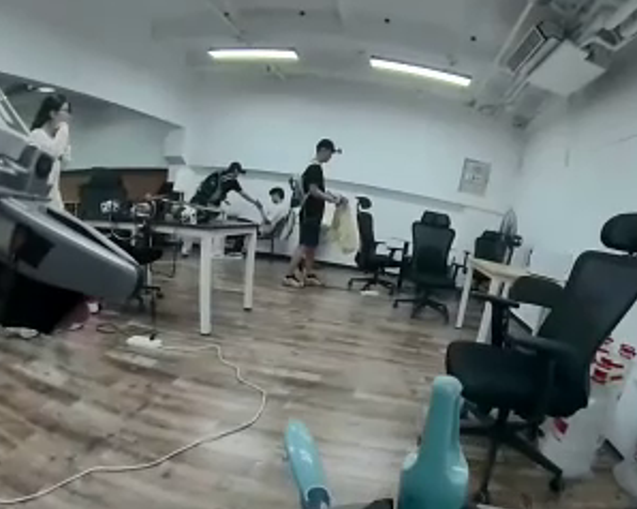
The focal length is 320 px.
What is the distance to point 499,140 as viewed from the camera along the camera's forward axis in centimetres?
467.5

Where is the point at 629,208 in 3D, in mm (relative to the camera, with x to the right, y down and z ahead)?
(2231, -523, 1763)

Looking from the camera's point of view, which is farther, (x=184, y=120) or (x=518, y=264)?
(x=184, y=120)

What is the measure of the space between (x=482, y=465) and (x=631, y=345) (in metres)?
1.423

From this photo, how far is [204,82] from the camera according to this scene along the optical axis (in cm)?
576.1

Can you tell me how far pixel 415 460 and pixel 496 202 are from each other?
5.547m

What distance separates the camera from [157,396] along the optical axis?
1.510 metres

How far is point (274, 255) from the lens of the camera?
5842mm

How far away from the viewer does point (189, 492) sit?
92.5 centimetres

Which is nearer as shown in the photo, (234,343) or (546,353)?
(546,353)

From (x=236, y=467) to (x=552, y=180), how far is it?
13.592 feet

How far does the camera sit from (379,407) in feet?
4.965

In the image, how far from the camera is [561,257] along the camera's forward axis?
7.231ft

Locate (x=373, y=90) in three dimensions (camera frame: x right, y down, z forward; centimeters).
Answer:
(72.5, -258.9, 509.4)

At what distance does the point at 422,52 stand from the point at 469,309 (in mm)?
3400

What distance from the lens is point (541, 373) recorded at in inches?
31.47

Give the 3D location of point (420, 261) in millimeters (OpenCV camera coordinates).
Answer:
(1134, 55, 3604)

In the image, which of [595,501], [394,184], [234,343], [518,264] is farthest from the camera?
[394,184]

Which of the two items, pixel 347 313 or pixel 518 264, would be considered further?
pixel 518 264

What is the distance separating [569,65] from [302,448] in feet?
12.107

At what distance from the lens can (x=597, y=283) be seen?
0.977 meters

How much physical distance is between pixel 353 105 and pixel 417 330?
388.0cm

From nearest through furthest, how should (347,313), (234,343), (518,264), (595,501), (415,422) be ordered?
1. (595,501)
2. (415,422)
3. (234,343)
4. (347,313)
5. (518,264)
